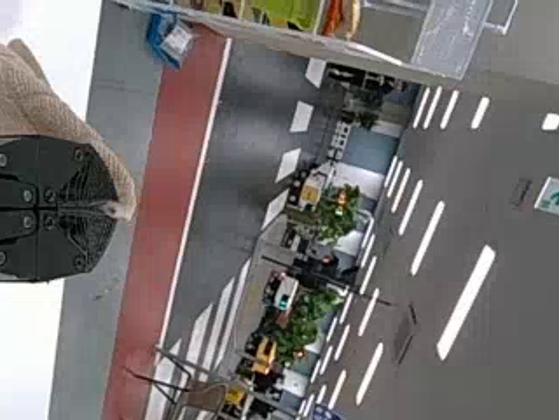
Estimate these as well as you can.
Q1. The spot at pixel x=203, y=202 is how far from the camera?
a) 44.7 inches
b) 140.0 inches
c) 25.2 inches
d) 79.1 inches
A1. b

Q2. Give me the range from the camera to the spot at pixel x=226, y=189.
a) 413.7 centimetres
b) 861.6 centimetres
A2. a

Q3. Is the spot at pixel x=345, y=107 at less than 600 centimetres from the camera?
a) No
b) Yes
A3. a

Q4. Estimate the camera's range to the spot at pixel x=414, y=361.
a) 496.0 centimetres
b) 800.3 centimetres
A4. a

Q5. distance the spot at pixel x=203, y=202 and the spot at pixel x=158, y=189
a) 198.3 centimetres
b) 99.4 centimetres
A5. b

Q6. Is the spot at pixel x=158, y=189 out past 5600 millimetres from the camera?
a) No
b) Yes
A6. a

